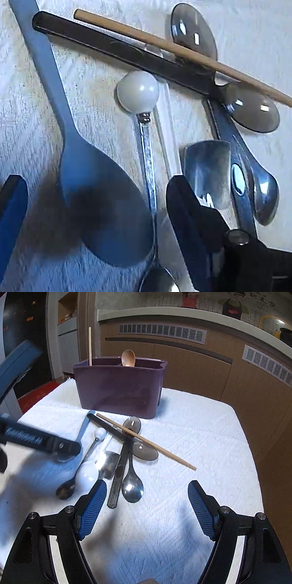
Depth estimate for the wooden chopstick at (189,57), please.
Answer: 6.6 in
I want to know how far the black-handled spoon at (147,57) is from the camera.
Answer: 6.3 in
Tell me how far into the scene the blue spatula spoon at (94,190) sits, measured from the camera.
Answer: 5.1 in
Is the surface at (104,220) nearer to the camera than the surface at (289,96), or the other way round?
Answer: the surface at (104,220)
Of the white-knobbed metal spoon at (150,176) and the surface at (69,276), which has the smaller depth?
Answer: the surface at (69,276)
